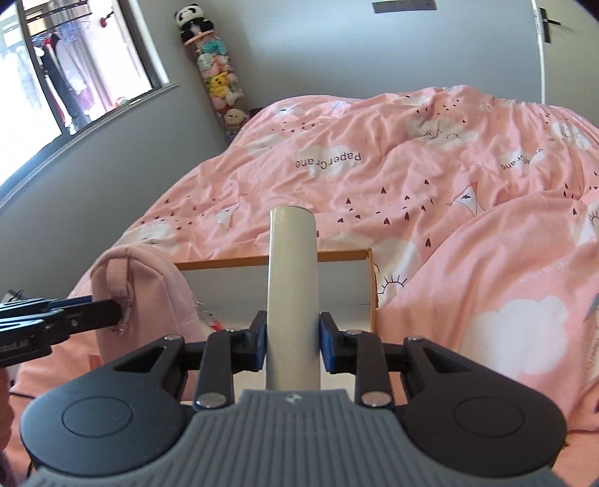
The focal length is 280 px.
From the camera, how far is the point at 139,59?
1465 millimetres

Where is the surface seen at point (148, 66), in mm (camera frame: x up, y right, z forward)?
(1376, -1097, 1532)

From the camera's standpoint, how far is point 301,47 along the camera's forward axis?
1650mm

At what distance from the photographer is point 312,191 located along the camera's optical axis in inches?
24.74

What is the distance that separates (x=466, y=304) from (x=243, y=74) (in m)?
2.318

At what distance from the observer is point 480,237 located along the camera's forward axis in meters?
0.350

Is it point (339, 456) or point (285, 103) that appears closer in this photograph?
point (339, 456)

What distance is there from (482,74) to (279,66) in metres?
1.494

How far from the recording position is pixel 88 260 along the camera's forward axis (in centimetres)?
124.5

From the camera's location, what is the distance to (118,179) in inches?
55.13

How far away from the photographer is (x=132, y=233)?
632mm

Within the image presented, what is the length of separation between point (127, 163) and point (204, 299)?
1.471m

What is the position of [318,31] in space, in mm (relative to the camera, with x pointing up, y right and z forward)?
(1554, 158, 1525)

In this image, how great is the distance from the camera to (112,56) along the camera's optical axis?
137.9cm

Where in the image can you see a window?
(75, 67)

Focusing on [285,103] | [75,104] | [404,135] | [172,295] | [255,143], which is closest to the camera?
[172,295]

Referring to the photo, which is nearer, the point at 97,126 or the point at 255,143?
the point at 255,143

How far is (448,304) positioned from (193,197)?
69.3 centimetres
